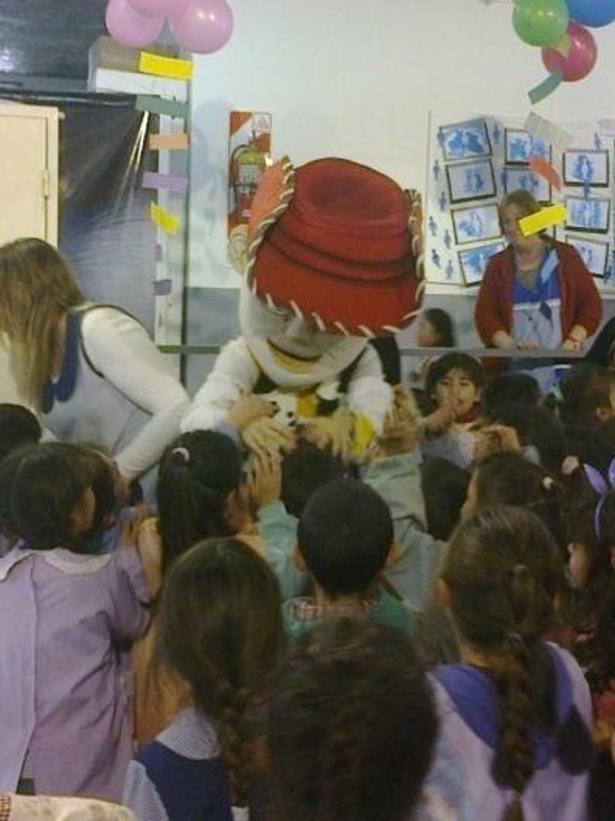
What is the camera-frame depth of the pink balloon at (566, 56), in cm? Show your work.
Opposite edges: (547, 72), (592, 32)
True size across the line of sight: about 26.6 cm
Size in pixels = sqrt((592 - 547)^2 + (72 - 32)^2) = 60 px
Focal length: about 1320 px
Distance from the camera = focal length * true size / size in pixels = 1320 * 26.6 / 60 = 585.2 cm
